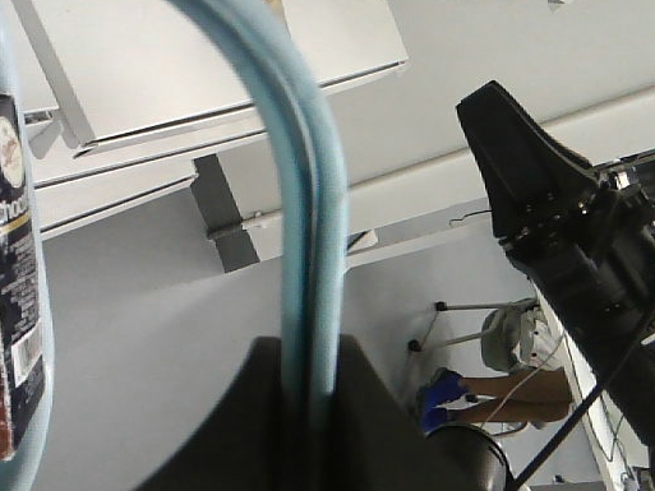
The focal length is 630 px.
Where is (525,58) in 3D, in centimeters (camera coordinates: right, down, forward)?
(36.4, -34.6, 115.8)

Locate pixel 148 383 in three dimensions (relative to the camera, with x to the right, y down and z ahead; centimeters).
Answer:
(-37.4, 28.8, 131.7)

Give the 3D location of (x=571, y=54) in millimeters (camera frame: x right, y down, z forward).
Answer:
(436, -344, 1130)

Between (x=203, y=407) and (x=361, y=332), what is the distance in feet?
3.275

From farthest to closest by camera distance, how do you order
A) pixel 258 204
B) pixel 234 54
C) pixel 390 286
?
pixel 390 286 > pixel 258 204 > pixel 234 54

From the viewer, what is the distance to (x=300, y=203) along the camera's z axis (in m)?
0.090

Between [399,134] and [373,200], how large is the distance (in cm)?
15.4

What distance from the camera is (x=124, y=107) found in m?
0.495

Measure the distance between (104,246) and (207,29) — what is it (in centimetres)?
130.2

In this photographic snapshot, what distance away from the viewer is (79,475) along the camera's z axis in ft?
3.708

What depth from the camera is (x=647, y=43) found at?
1.085 meters

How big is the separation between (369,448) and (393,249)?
1.951 metres

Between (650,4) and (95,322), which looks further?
(95,322)

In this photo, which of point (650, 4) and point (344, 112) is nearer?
point (650, 4)

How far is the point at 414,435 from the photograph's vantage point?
0.081 metres

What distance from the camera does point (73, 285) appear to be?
1.213 meters

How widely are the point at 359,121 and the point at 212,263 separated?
549 millimetres

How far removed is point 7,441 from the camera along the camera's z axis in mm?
229

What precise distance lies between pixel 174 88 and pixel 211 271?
3.470 feet

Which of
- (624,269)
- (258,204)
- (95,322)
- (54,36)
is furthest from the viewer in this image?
(258,204)

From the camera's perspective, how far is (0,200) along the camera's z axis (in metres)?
0.218

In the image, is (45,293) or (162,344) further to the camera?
(162,344)

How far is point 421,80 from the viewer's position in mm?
1237
